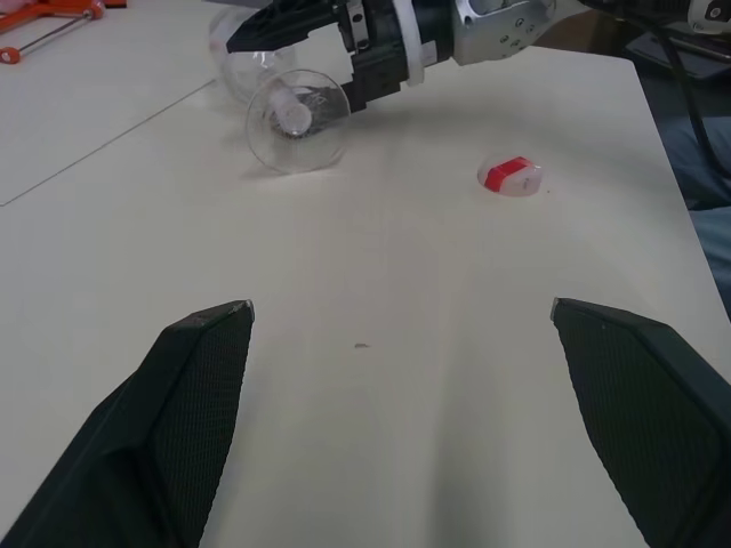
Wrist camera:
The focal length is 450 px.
Prompt: How much farther into the scene does the point at (474, 118) lie than the point at (700, 437)? Roughly is fine.
Response: 12 in.

Prompt: what is distance between the point at (248, 94) and the point at (328, 420)
Roughly is fine.
Response: 10 in.

Prompt: In this picture, how far from the camera is the point at (328, 345)? Roughly is fine.
Response: 8 in.

Prompt: Quick one: depth of the point at (93, 156)? Roughly is fine.
Response: 12 in.

